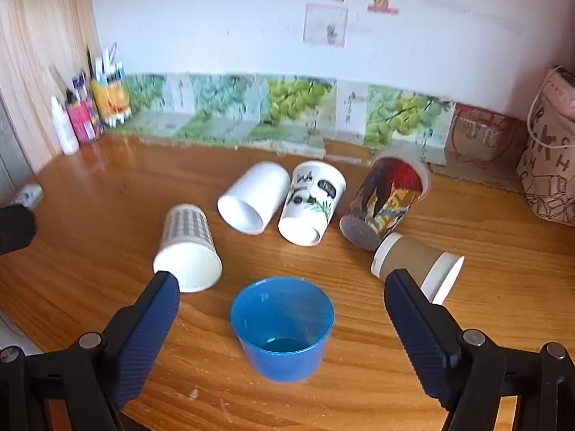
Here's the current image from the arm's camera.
* **depth at the brown sleeved cup at pixel column 417, row 262:** 28.0 cm.
* **depth at the blue plastic cup at pixel column 282, row 327:** 26.8 cm.
* **the plain white cup at pixel column 255, row 197 grasp width:** 6.4 cm.
* **length estimate for the plain white cup at pixel column 255, row 197:** 10.3 cm.
* **straight-line distance the wooden desk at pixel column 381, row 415 to the blue plastic cup at pixel column 282, row 327:** 12.6 cm.
* **est. distance the panda-print cup at pixel column 312, row 203 to the dark printed cup at pixel column 382, row 205:** 7.9 cm.
* **nearest to cam (the wooden desk|the dark printed cup at pixel column 382, row 205):** The wooden desk.
